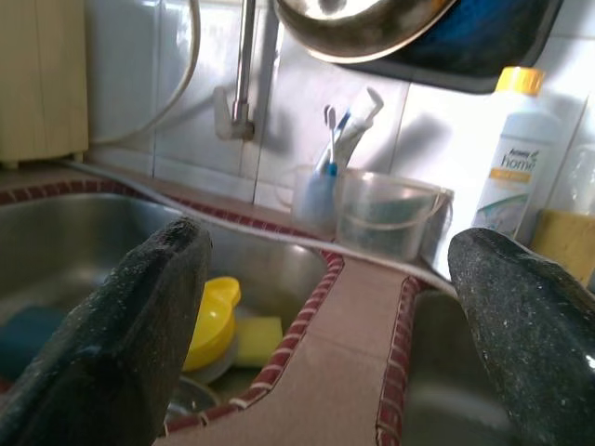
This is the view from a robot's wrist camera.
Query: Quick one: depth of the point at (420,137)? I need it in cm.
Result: Roughly 48.7 cm
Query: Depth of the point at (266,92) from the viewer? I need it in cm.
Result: Roughly 53.7 cm
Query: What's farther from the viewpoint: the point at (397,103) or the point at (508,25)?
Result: The point at (397,103)
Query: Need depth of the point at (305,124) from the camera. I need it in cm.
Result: Roughly 53.1 cm
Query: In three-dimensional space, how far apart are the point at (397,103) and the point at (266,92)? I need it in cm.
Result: Roughly 18.6 cm
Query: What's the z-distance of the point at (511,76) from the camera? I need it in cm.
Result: Roughly 38.2 cm
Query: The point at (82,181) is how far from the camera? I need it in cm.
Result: Roughly 54.6 cm
